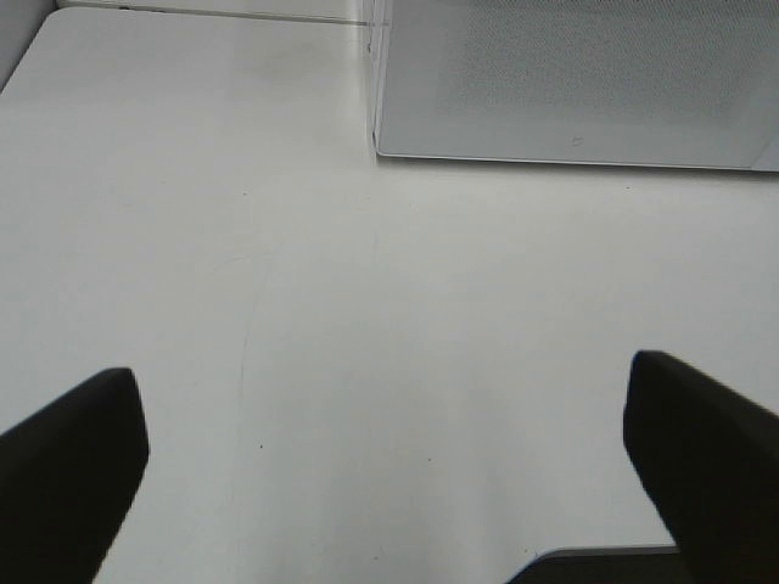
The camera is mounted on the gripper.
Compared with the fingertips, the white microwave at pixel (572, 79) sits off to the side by 15.6 cm to the right.
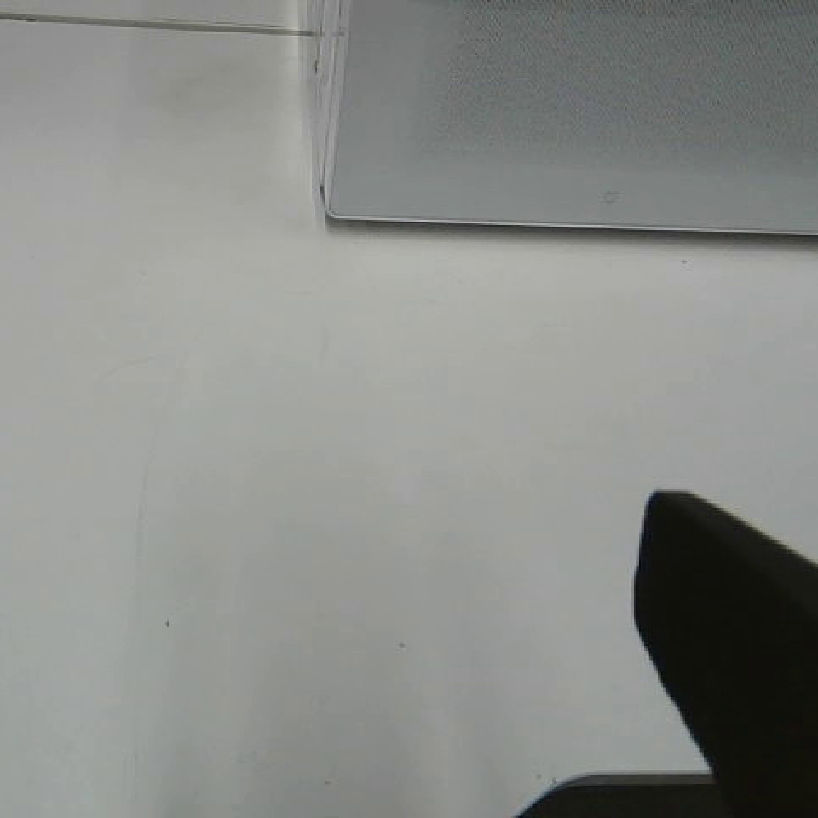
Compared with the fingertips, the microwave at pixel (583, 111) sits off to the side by 16.3 cm to the right.
